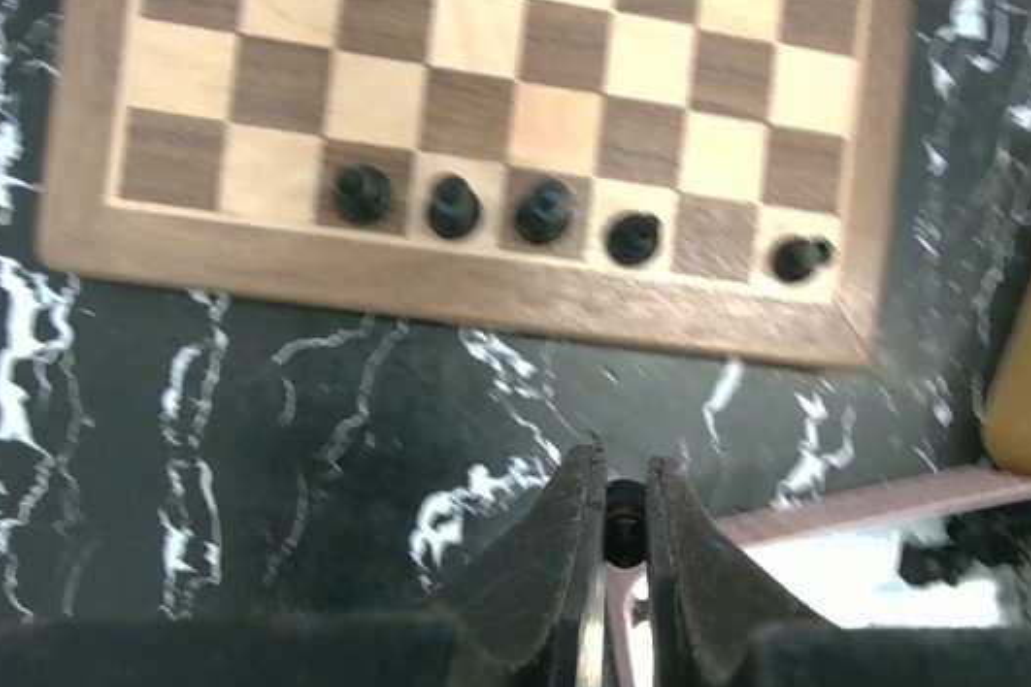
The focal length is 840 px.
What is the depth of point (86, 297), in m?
0.291
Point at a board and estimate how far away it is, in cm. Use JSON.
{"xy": [639, 49], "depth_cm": 29.8}
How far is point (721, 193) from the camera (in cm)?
30.5
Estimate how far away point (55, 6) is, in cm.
28.8
